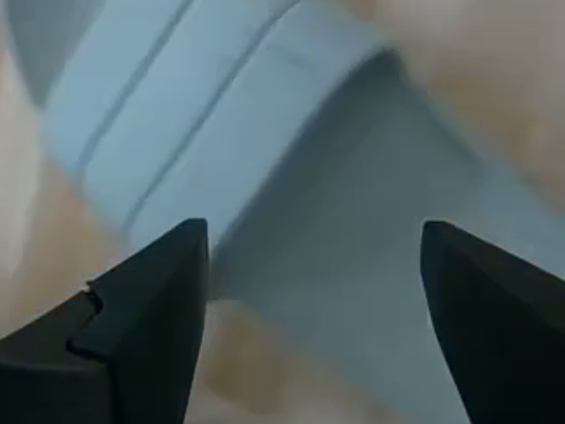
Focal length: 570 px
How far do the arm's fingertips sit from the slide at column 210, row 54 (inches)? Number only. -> 3.0
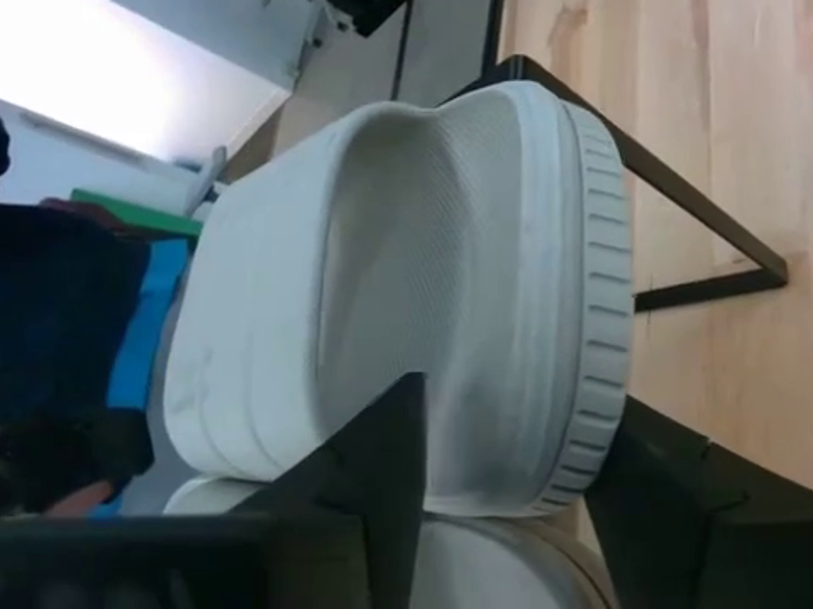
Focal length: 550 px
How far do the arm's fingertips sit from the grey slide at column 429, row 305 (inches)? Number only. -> 1.2
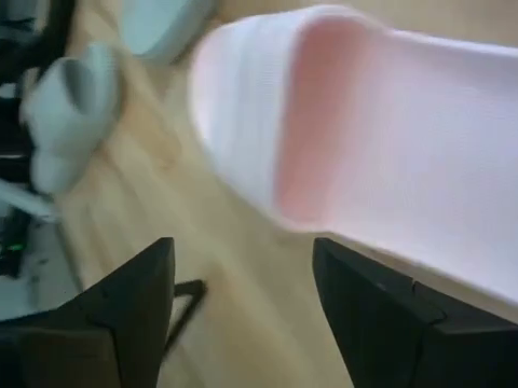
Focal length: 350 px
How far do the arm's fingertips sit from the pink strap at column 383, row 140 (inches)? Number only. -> 4.0
